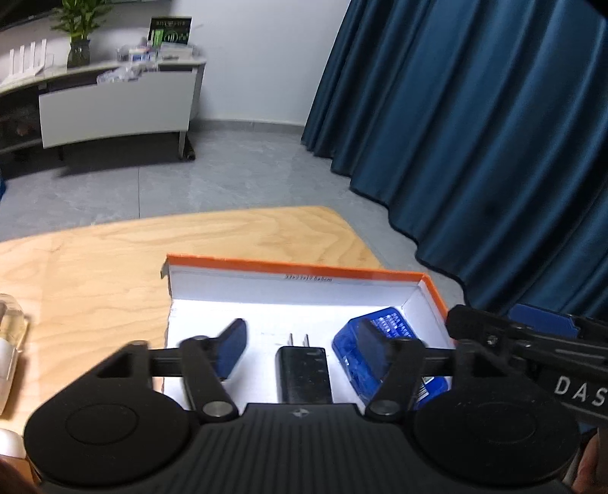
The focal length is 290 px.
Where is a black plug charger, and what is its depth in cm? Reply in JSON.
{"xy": [303, 374], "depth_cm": 17.9}
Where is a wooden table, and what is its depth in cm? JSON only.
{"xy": [114, 258], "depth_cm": 22.4}
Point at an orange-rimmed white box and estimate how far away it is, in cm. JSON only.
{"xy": [293, 268], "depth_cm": 21.6}
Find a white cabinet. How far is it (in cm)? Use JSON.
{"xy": [114, 103], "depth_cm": 70.8}
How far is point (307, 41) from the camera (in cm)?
119.4
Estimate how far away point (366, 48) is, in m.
1.078
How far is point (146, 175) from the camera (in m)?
0.975
